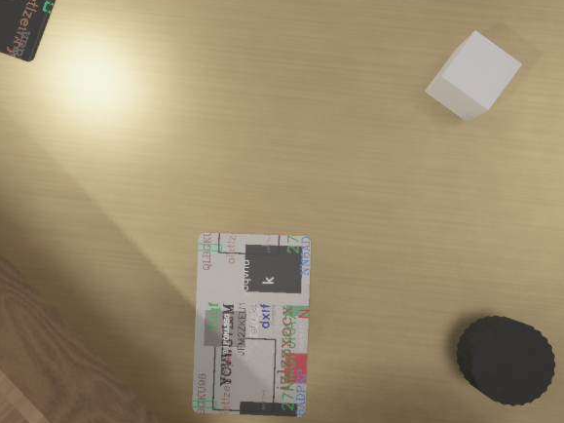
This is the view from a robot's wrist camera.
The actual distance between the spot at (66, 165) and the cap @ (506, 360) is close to 22.2 cm.
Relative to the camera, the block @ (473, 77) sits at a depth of 24.5 cm.
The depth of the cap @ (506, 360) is 24.7 cm.
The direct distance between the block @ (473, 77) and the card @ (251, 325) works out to 15.0 cm.
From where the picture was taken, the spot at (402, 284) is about 26.5 cm away.
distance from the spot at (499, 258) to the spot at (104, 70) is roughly 21.1 cm
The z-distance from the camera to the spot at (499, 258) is 26.8 cm.
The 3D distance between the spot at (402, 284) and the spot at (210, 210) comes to 9.9 cm.
